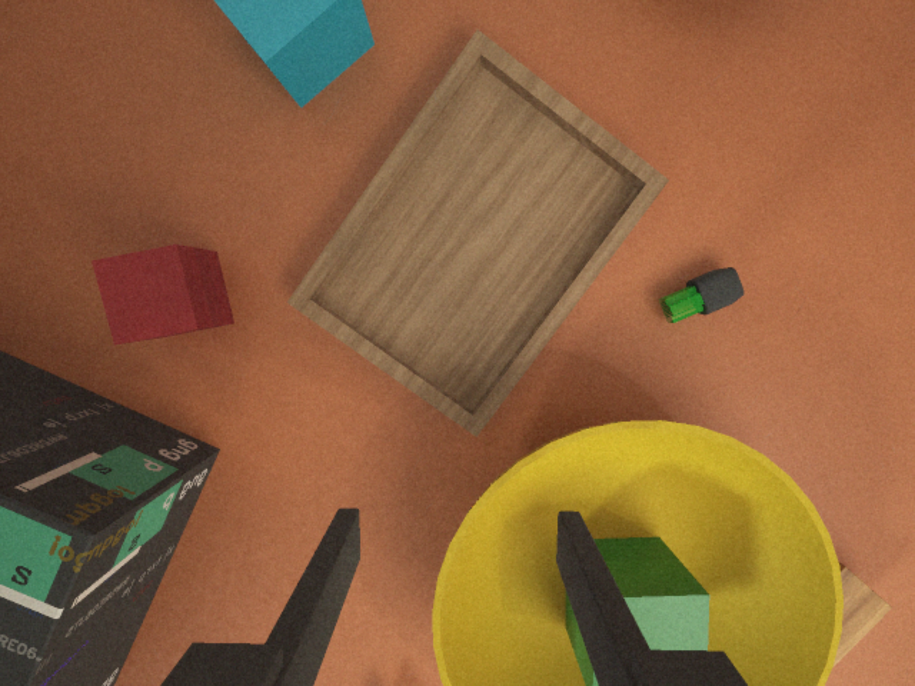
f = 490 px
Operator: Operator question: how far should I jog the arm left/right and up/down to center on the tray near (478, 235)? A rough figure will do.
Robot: It needs 1 cm right and 10 cm up.
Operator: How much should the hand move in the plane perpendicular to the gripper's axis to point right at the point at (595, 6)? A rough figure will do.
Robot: You'd go 6 cm right and 20 cm up.
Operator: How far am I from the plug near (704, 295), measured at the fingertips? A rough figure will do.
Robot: Estimated at 15 cm.
